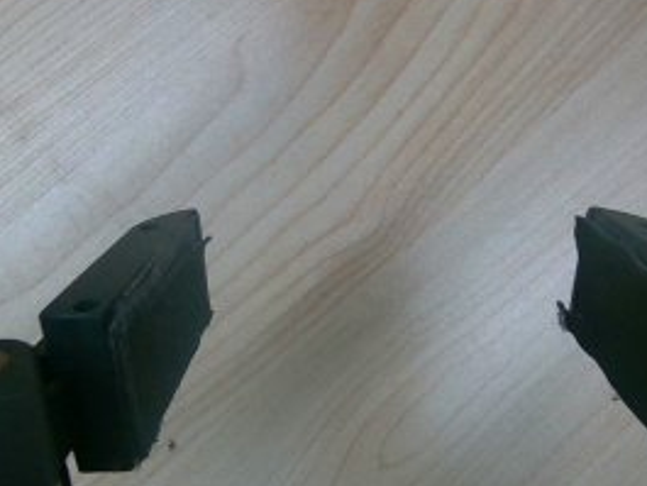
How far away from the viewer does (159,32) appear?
174 mm

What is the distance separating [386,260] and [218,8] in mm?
98

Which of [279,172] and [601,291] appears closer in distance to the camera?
[601,291]

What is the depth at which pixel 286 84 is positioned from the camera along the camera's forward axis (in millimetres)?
173

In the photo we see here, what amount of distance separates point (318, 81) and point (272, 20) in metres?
0.03

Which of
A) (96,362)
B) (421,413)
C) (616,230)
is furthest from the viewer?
(421,413)

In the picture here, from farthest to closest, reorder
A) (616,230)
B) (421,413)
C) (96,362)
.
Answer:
(421,413), (616,230), (96,362)

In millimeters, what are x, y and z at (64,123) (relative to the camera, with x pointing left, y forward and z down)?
(80, 171, -37)

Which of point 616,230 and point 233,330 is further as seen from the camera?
point 233,330

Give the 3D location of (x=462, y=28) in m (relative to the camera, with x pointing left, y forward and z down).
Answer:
(-0.047, 0.176, -0.072)

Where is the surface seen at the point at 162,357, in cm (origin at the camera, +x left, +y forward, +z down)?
(2.6, 8.6, 1.8)

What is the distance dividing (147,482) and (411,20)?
168mm

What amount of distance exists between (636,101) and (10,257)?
0.21m

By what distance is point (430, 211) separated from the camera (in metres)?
0.17

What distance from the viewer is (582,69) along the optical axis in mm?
176

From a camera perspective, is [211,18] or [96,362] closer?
[96,362]

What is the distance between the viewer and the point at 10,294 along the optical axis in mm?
165

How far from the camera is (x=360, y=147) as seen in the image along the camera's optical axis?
0.17 m

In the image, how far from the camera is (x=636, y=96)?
175 mm

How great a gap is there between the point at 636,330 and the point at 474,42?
0.12 meters

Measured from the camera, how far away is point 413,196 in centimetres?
17.1

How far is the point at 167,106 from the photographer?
0.17 meters

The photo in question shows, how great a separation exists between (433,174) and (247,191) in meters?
0.06
